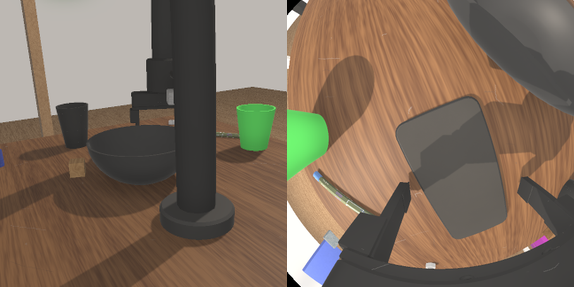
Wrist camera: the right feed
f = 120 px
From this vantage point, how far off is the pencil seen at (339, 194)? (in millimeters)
110 mm.
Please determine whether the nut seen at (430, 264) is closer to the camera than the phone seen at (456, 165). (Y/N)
N.
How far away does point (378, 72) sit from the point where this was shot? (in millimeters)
89 mm.
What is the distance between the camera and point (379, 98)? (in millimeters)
94 mm.
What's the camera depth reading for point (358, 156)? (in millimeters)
105 mm.
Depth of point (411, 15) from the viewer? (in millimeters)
75 mm.
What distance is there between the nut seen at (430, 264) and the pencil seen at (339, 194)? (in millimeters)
177 mm.
